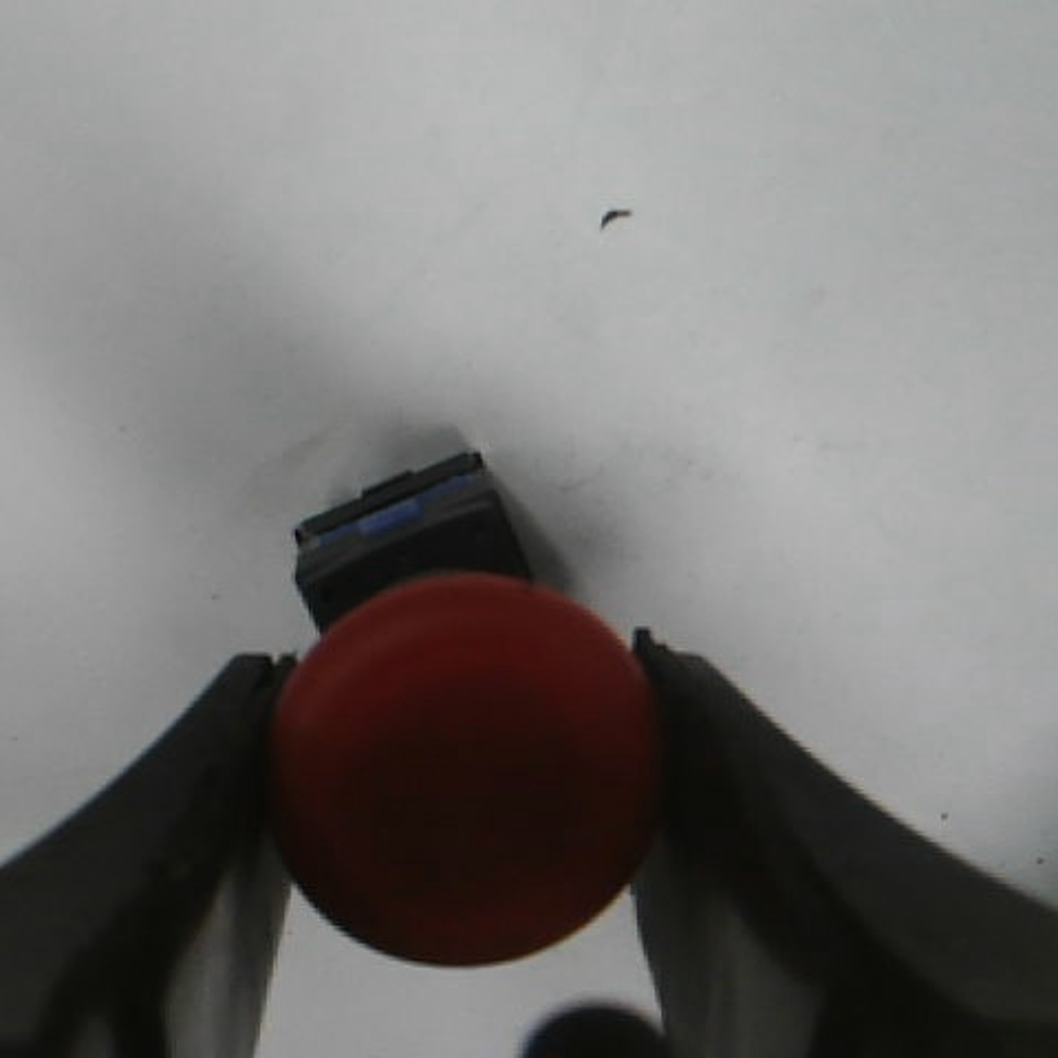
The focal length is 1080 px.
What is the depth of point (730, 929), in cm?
9.0
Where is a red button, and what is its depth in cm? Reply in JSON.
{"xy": [466, 728], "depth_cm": 10.3}
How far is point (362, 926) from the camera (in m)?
0.106
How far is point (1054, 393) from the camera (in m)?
0.182
